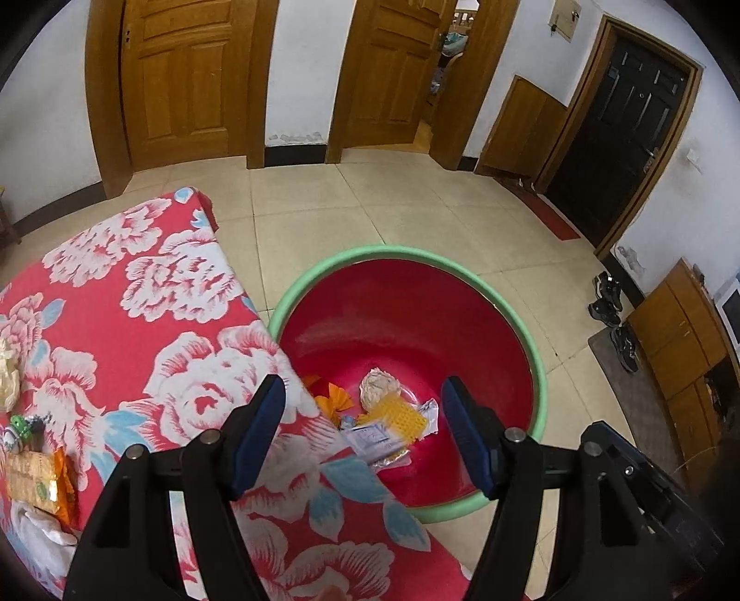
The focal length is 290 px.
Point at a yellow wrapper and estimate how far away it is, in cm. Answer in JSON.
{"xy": [401, 413], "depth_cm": 38.1}
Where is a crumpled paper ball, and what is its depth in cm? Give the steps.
Position in the image: (378, 387)
Edge pixels: (359, 395), (394, 377)
Size in pixels = √((394 - 359)² + (395 - 377)²) = 39 px
Actual size ≈ 6.0 cm
Distance from the camera = focal length × actual size / size in pixels = 290 × 6.0 / 39 = 44.6 cm
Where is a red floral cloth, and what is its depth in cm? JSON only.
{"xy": [138, 323], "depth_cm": 15.8}
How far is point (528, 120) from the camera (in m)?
1.586
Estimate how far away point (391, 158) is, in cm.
174.2
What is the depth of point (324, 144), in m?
1.415
